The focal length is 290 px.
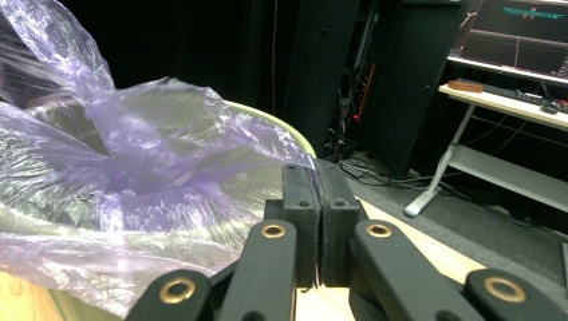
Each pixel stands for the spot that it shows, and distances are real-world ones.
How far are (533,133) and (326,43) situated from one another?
127.1 cm

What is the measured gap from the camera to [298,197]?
0.09m

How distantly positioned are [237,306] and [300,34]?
1.71m

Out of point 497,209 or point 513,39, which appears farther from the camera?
point 497,209

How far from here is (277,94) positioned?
5.746ft

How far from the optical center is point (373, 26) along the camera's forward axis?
6.393 ft

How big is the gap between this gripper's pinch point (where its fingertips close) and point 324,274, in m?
0.04

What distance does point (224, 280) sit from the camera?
0.06 metres

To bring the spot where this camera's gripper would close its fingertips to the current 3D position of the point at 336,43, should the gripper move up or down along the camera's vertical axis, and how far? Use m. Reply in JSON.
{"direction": "up", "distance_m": 0.619}

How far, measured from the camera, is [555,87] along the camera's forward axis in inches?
56.32

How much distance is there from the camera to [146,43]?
122.0 cm

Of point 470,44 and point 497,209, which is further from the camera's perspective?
point 497,209

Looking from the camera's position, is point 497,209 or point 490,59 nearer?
point 490,59

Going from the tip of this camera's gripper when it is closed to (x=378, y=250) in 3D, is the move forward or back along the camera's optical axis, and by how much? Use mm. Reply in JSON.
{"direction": "back", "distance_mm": 49}

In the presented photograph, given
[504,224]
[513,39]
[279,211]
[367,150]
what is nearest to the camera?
[279,211]

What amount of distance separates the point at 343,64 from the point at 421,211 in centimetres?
98.1

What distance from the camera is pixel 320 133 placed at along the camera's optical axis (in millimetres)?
1732

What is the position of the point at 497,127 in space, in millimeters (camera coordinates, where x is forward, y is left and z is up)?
(1724, -1278, 195)

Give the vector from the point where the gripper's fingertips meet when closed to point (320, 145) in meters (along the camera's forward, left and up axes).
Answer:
(1.654, -0.217, 0.099)

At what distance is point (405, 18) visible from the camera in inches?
69.81

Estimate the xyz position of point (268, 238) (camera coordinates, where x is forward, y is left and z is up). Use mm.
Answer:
(68, 3, -18)

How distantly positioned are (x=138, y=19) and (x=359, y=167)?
1592 mm

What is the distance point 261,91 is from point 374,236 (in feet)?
5.53

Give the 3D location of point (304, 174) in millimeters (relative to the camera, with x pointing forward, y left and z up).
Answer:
(109, -8, -5)

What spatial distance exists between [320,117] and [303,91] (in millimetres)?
180

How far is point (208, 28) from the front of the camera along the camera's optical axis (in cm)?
139.1

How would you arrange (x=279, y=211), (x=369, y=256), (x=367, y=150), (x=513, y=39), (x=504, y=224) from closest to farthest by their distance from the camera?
(x=369, y=256)
(x=279, y=211)
(x=513, y=39)
(x=504, y=224)
(x=367, y=150)
